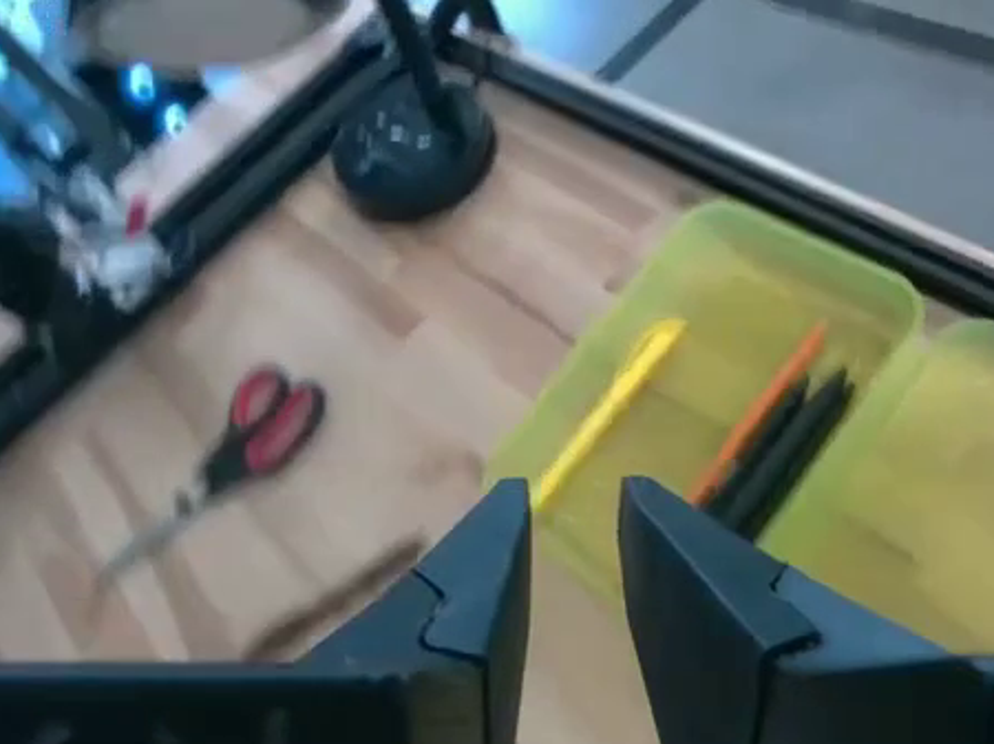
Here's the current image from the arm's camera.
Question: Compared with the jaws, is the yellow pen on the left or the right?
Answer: right

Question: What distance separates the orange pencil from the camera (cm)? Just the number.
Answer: 38.7

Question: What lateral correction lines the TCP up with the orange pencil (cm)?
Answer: right by 14.6

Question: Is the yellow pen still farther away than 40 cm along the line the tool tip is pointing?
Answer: no

